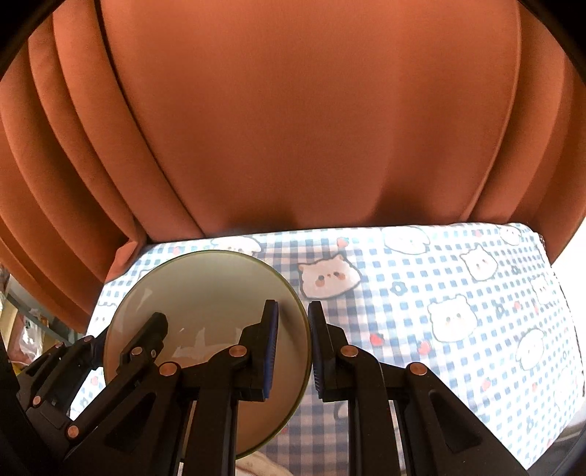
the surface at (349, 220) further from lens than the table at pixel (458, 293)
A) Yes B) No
A)
